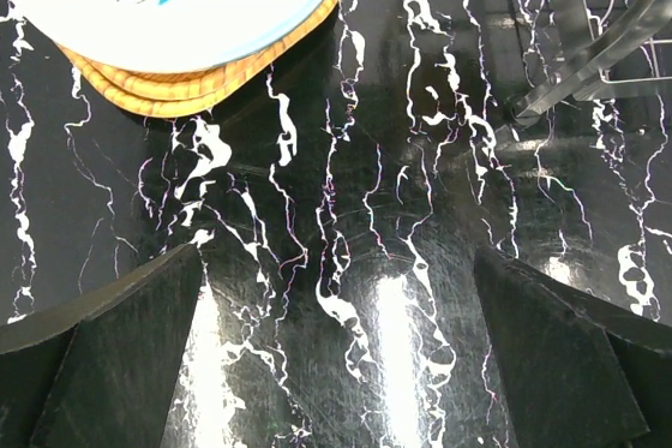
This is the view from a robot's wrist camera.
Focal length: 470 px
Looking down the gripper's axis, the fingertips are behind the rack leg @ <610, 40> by 13.6 centimetres.
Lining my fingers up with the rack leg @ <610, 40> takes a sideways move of 13.6 centimetres right.
